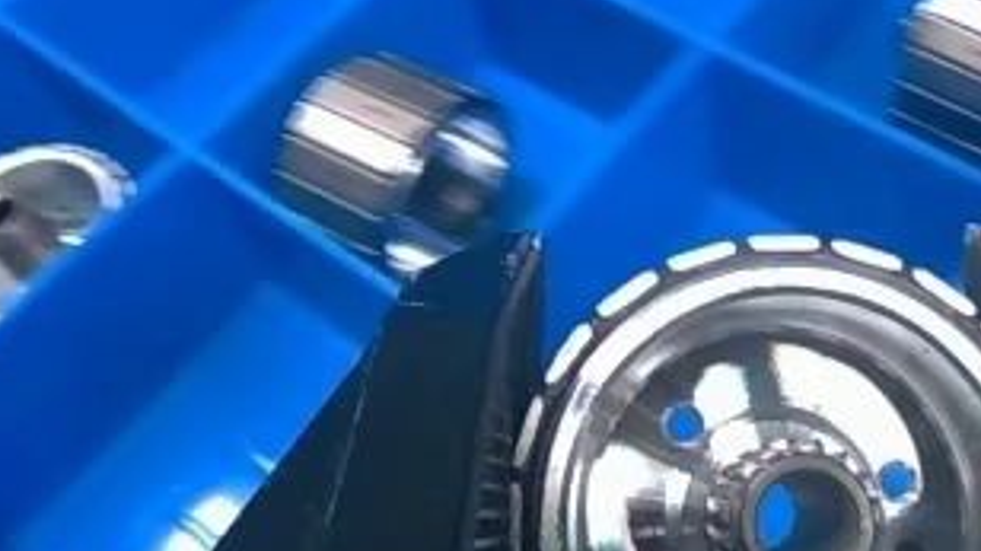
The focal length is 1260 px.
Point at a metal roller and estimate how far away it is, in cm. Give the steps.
Pixel: (396, 151)
Edge pixels: (301, 99), (491, 216)
Apparent size = sqrt((491 - 301)^2 + (216 - 99)^2) = 223 px
Real size ≈ 3.7 cm
Depth = focal length * real size / apparent size = 1260 * 3.7 / 223 = 20.9 cm
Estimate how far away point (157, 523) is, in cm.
19.1
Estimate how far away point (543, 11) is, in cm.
21.3
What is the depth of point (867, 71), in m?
0.221
